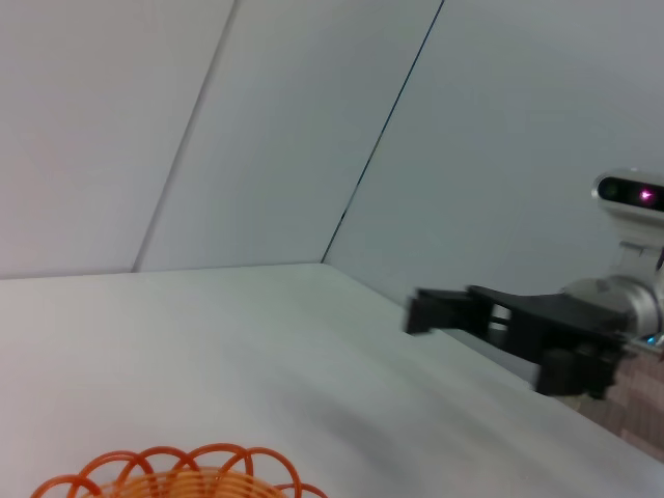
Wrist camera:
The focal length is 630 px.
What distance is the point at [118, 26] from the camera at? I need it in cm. 49.3 cm.
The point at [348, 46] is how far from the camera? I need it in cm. 76.1 cm.
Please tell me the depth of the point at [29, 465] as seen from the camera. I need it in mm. 337 mm.
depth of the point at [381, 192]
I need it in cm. 94.9 cm.
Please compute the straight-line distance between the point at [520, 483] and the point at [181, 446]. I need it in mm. 311 mm.
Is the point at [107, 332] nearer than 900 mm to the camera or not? Yes.
